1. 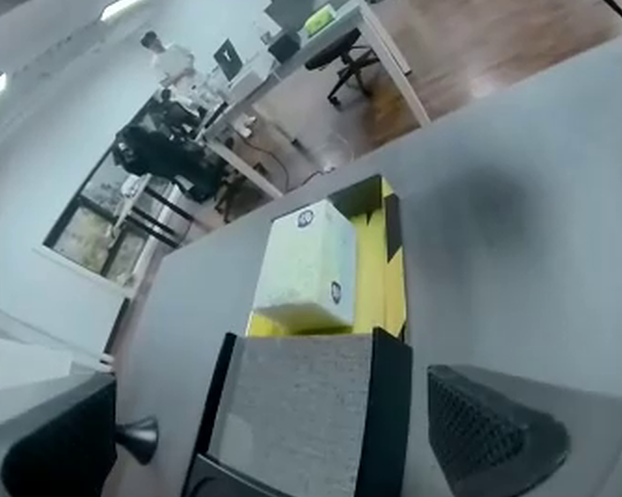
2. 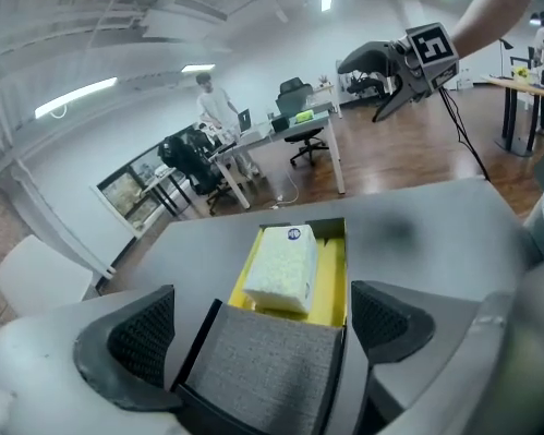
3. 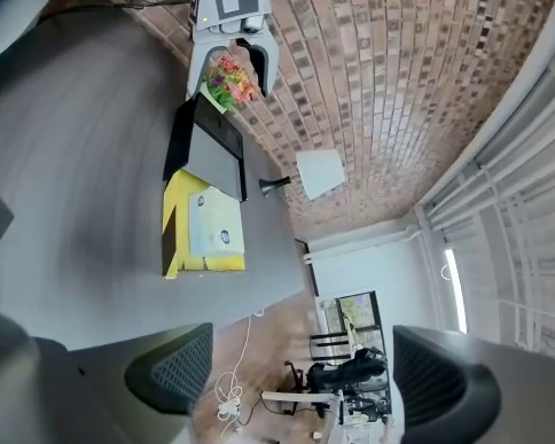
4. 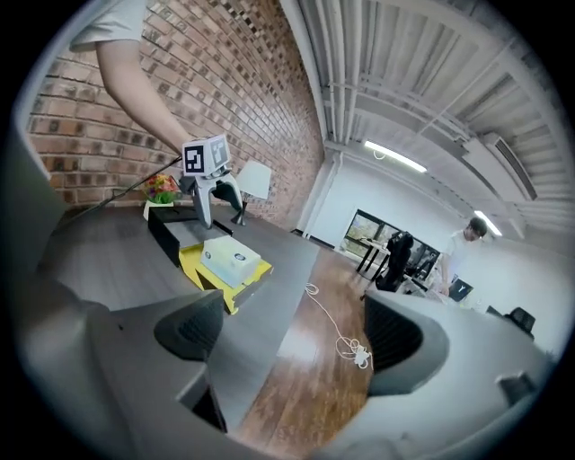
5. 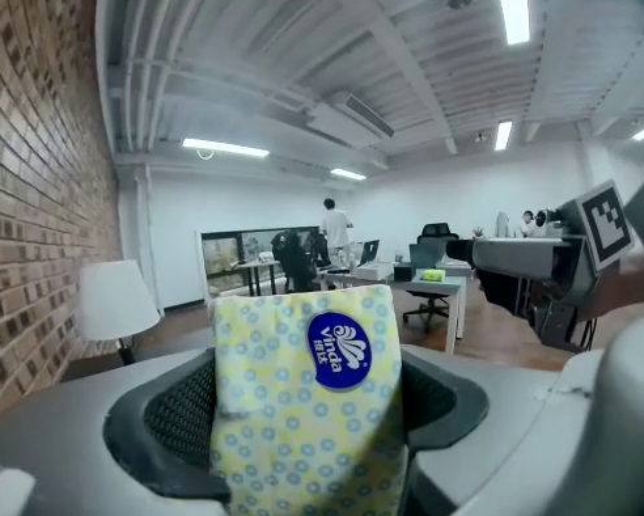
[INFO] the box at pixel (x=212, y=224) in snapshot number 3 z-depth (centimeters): 31.6
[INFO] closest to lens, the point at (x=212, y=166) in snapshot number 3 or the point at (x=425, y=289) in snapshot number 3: point at (x=212, y=166) in snapshot number 3
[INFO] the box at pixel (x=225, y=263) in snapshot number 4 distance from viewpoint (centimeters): 30.1
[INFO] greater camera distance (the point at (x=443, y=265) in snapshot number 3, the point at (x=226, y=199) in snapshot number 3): point at (x=443, y=265) in snapshot number 3
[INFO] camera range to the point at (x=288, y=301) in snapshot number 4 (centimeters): 34.9
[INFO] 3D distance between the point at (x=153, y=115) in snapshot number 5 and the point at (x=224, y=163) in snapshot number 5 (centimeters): 151.7
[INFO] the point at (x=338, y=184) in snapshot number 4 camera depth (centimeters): 342.4
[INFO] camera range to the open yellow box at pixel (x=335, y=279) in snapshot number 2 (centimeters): 27.6
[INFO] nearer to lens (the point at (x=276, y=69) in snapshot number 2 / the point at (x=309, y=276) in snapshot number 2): point at (x=309, y=276) in snapshot number 2
